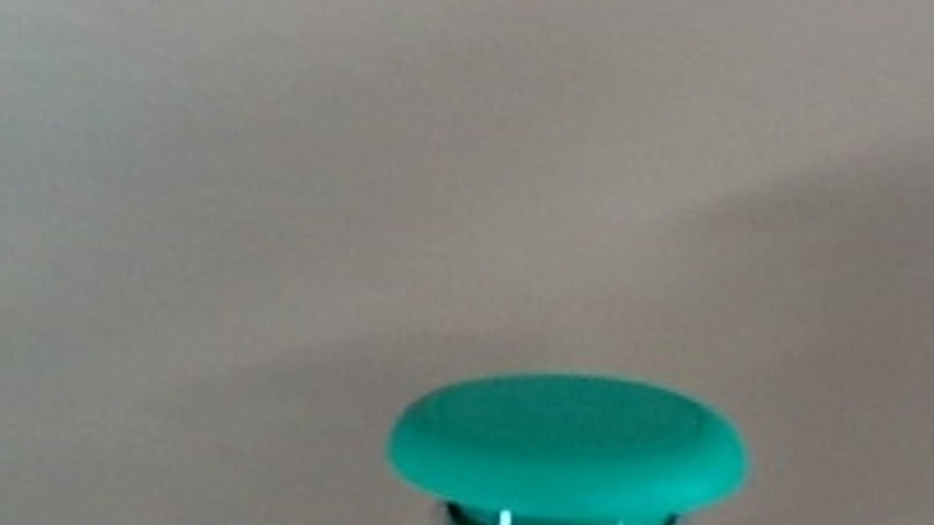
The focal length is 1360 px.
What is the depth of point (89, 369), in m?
0.214
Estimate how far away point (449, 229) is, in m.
0.209
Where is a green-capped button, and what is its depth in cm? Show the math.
Position in the image: (564, 463)
Edges: (397, 467), (743, 467)
Apparent size = 743 - 397 = 346 px
Actual size: about 3.7 cm
Distance from the camera = focal length * actual size / apparent size = 1360 * 3.7 / 346 = 14.5 cm
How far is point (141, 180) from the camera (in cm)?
20.5
